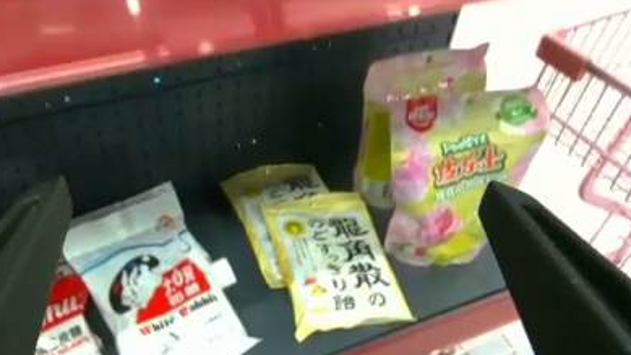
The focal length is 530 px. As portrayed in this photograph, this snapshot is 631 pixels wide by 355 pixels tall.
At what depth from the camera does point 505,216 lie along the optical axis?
5.00 inches

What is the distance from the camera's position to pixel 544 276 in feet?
0.365

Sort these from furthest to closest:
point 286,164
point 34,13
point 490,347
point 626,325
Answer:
point 490,347 → point 286,164 → point 34,13 → point 626,325

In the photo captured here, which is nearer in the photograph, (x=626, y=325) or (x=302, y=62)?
(x=626, y=325)

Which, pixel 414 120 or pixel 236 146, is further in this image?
pixel 236 146

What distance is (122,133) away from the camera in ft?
1.961

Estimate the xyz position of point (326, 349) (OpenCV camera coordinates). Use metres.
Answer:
(0.010, 0.180, 0.548)

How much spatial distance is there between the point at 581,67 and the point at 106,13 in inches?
21.58

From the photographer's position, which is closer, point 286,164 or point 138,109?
point 138,109

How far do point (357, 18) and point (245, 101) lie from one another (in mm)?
411

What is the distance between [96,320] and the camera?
1.692ft

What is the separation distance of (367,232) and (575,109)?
270 mm

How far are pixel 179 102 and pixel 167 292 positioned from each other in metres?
0.224

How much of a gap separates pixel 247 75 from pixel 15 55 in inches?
17.55

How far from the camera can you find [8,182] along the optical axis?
1.833ft

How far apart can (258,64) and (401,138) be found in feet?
0.640

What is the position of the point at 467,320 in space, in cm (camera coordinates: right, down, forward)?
(17.1, 16.4, 62.5)

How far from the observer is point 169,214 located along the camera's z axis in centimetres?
59.4

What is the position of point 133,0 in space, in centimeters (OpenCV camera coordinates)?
(-7.6, -7.3, 21.7)

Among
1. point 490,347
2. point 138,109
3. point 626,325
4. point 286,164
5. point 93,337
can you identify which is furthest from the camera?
point 490,347

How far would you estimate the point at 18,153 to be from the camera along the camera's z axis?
0.548 metres

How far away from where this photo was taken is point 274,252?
0.615m

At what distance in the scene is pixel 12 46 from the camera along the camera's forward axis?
20.0 cm
